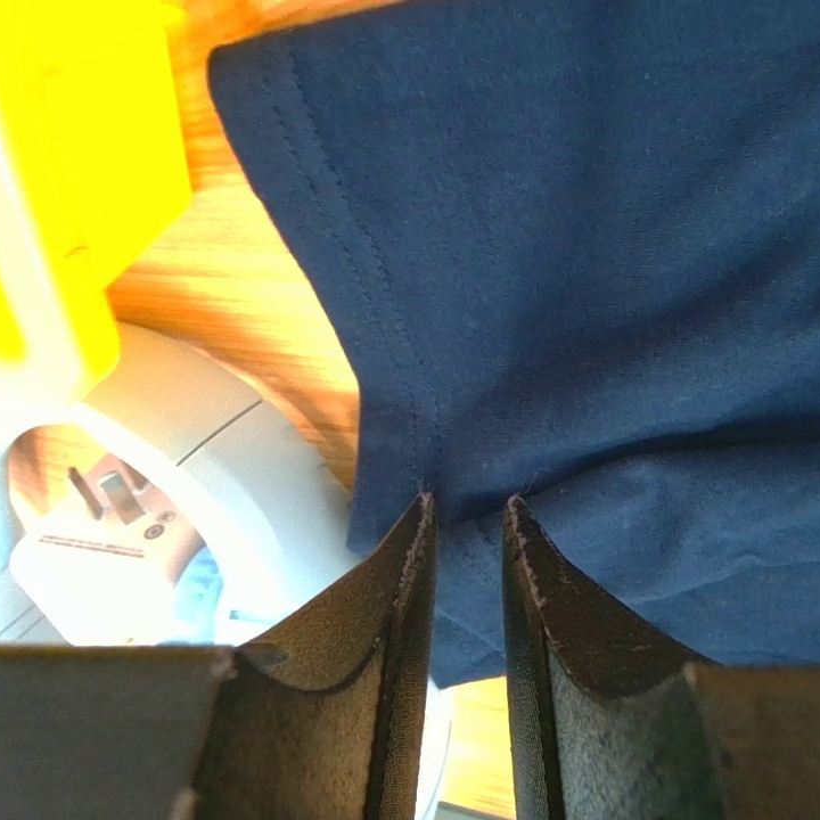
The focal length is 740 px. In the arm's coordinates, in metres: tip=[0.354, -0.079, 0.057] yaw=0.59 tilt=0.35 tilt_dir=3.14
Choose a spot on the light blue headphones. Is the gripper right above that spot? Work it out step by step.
Light blue headphones: at (269, 483)
Spot straight below the gripper: (518, 395)
Offset right in the image ≈ -0.057 m
Offset up in the image ≈ -0.022 m
Image right, in the arm's axes = (cos(yaw), sin(yaw)) = (cos(0.59), sin(0.59)) = (0.831, 0.556)
Image up, in the arm's axes = (-sin(yaw), cos(yaw)) = (-0.556, 0.831)
Move = offset right · image right + offset up · image up = -0.057 · (0.831, 0.556) + (-0.022) · (-0.556, 0.831) = (-0.035, -0.050) m
Target = tip + move = (0.354, -0.079) + (-0.035, -0.050) = (0.319, -0.129) m
Distance to move = √((-0.035)² + (-0.050)²) = 0.061 m
Lined up (within 0.02 m)? 0.061 ≥ 0.02, so no
